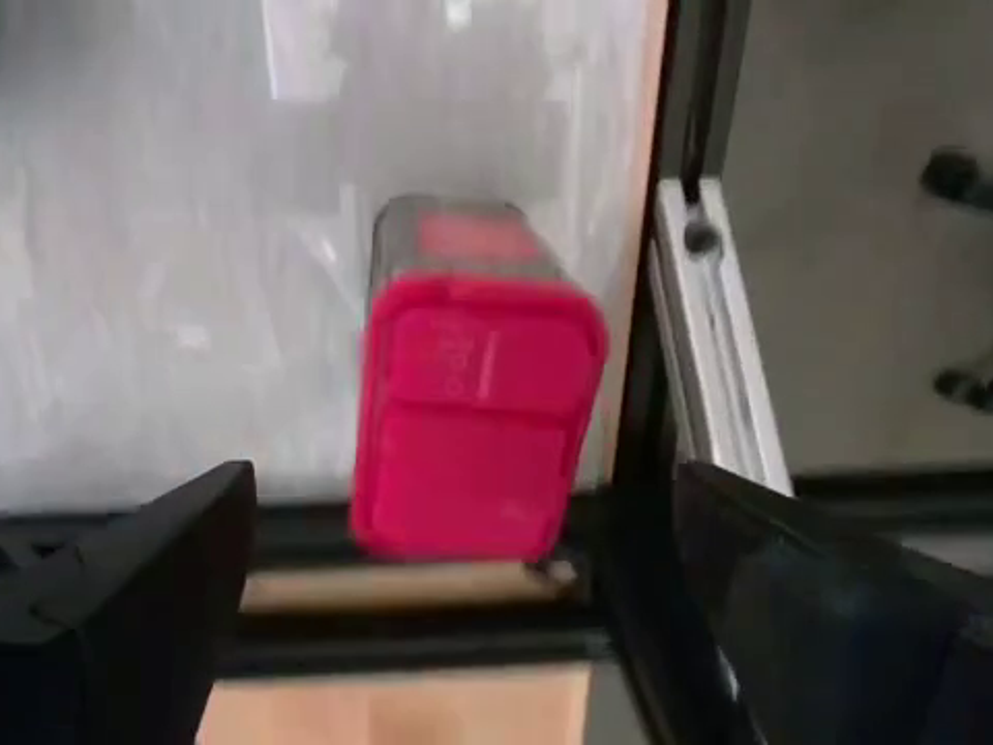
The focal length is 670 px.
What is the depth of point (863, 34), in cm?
83.5
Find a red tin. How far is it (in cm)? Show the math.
Location: (472, 416)
Edges: (361, 373), (596, 394)
Span in pixels = sqrt((596 - 361)^2 + (394 - 373)^2) = 236 px
True span ≈ 5.0 cm
Distance = focal length * true span / span in pixels = 670 * 5.0 / 236 = 14.2 cm
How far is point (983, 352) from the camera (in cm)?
105.4
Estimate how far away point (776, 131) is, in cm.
88.5
